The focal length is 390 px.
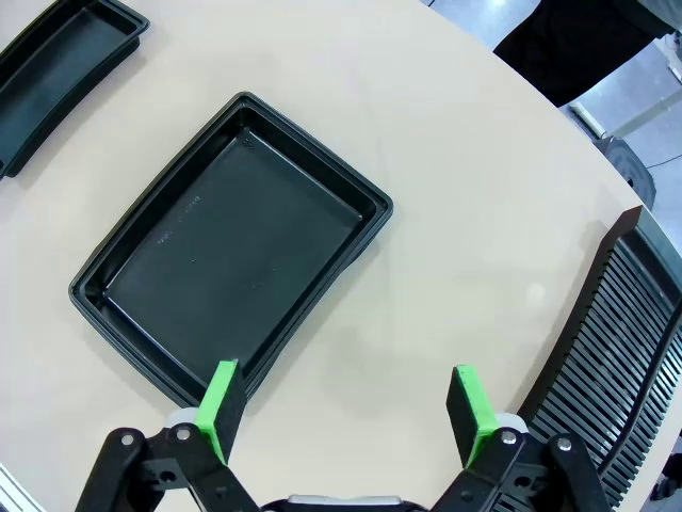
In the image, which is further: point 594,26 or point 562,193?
point 594,26

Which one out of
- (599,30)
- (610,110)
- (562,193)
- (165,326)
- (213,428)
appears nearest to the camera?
(213,428)

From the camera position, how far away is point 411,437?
0.853ft

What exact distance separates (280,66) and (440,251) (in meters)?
0.202

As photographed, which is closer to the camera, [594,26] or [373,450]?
[373,450]

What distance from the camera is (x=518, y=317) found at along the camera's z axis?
288mm

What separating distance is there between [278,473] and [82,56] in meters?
0.402

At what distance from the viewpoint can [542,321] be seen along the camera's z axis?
29.1 centimetres

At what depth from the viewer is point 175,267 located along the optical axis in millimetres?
252

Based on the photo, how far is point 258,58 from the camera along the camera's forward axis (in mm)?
288

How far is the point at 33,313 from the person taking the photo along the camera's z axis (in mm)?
228

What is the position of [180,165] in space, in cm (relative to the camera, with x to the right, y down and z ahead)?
(-10.8, -6.8, 23.7)

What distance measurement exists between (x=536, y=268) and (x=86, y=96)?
42.1cm

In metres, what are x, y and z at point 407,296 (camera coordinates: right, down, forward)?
(0.049, 0.021, 0.276)

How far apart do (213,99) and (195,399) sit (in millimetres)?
226

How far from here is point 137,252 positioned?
24.8 cm

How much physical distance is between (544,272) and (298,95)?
254mm

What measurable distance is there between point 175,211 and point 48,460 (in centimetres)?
23.0

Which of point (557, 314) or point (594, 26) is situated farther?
point (594, 26)

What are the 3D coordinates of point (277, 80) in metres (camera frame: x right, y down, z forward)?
(-0.052, -0.153, 0.287)

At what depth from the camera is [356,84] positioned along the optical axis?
29.7 centimetres

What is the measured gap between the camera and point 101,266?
221mm

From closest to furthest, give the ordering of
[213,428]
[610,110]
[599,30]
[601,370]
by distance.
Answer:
[213,428] → [601,370] → [599,30] → [610,110]
